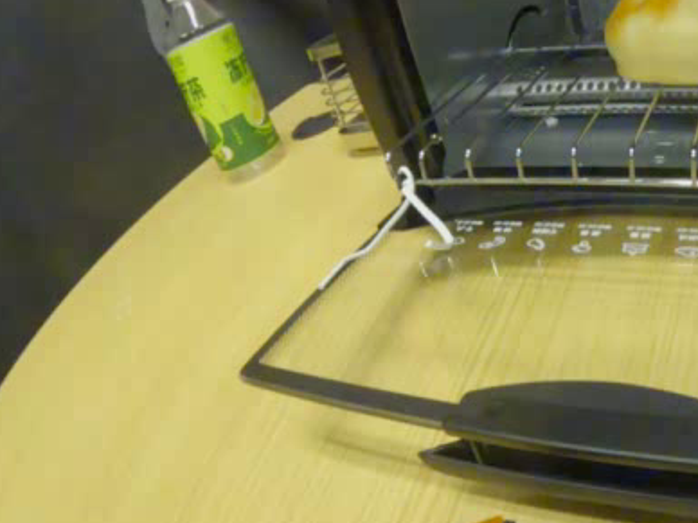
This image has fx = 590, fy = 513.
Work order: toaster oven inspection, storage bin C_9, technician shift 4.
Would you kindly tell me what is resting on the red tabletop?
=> The tabletop is actually light wood-coloured, not red.
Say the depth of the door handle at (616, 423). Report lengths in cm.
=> 12.2 cm
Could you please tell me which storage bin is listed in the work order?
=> C_9
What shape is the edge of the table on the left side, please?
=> Curved, like part of a circle.
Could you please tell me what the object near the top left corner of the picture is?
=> It is a plastic drink bottle with a wrapped label.
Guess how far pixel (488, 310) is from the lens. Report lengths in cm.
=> 23.9 cm
